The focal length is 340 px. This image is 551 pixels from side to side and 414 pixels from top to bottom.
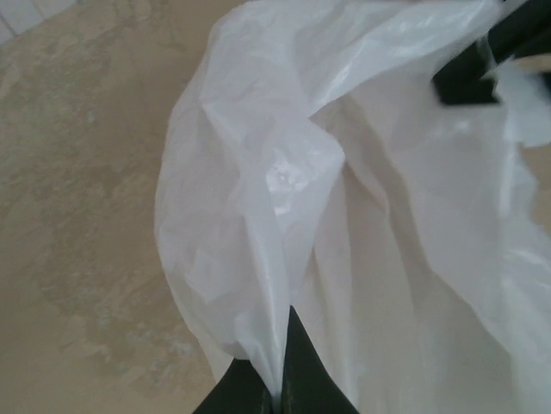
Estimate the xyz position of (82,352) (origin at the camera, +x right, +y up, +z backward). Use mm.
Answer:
(-154, -119, -269)

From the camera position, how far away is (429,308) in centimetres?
26.0

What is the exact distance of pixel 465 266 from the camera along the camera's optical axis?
0.841ft

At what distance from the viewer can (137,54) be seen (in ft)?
1.295

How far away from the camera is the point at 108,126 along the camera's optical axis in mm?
354

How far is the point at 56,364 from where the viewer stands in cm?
26.4

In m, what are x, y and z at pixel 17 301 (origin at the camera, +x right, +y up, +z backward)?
(-0.215, -0.081, -0.280)

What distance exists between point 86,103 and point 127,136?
2.56 inches

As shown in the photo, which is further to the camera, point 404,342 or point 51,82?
point 51,82

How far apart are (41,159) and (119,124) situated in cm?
8.2

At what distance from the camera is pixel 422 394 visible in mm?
248

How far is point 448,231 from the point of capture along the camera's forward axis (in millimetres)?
259

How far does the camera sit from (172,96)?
375 mm

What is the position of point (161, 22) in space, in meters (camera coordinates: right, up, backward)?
(-0.139, 0.228, -0.419)

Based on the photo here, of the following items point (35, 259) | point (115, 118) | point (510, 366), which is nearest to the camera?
point (510, 366)

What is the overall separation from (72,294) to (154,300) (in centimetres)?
7.0

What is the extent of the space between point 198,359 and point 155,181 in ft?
0.556

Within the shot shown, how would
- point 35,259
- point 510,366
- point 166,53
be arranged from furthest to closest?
point 166,53, point 35,259, point 510,366

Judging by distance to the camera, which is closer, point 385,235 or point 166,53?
point 385,235

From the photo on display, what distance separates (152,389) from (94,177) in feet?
0.664

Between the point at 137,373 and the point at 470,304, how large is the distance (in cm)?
26.6

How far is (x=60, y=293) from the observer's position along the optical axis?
28.5 cm

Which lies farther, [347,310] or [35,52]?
[35,52]
